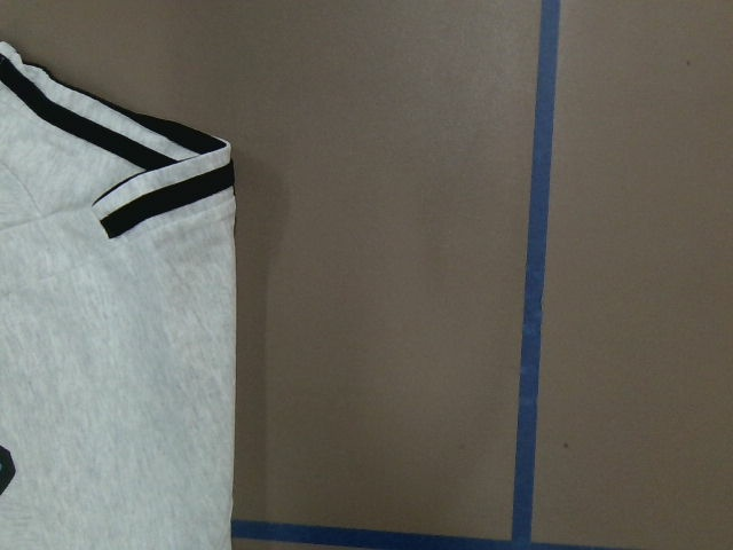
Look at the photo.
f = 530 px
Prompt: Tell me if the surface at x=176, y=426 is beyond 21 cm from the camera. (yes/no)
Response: Yes.

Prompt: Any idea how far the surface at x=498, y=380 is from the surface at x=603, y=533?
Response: Approximately 9.5 cm.

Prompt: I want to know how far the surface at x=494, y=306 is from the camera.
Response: Approximately 28.4 cm.

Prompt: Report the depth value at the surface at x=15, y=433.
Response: Approximately 28.9 cm.

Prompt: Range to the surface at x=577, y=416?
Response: Approximately 28.0 cm.

